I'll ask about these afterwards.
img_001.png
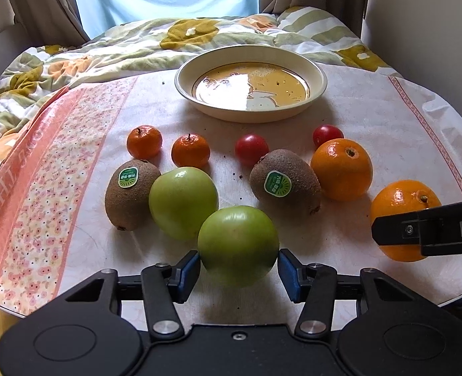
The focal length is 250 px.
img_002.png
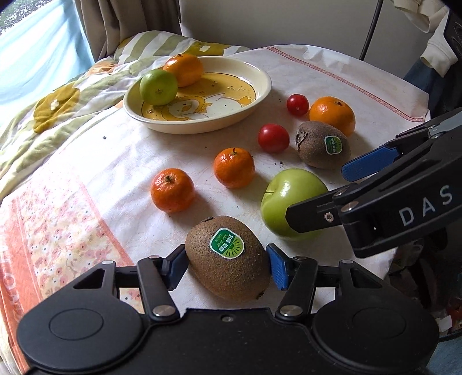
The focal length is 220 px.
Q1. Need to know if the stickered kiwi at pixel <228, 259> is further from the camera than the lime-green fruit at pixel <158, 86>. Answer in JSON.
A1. {"estimate": false}

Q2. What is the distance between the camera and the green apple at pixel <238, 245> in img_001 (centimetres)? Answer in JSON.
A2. {"estimate_cm": 12.6}

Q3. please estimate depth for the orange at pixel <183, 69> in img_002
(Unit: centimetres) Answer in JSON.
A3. {"estimate_cm": 26.5}

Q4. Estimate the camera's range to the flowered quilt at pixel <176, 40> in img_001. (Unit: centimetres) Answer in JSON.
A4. {"estimate_cm": 88.3}

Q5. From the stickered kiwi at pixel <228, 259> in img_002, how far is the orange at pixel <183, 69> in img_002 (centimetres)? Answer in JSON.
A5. {"estimate_cm": 27.3}

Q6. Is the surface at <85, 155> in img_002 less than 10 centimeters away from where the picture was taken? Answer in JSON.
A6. {"estimate": false}

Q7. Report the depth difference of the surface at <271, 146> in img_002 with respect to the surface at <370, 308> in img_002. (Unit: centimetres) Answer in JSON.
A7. {"estimate_cm": 15.9}

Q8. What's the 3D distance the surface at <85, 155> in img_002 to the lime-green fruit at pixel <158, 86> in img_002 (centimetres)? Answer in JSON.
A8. {"estimate_cm": 13.1}

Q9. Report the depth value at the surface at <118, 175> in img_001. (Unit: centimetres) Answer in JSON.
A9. {"estimate_cm": 20.0}

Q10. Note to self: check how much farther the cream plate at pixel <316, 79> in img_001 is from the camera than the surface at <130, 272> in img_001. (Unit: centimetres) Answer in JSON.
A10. {"estimate_cm": 11.9}

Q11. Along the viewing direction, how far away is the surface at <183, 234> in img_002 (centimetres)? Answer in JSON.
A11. {"estimate_cm": 17.8}

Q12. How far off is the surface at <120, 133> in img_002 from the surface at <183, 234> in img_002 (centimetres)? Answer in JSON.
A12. {"estimate_cm": 17.5}

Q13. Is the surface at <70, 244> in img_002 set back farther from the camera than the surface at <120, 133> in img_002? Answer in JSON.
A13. {"estimate": false}

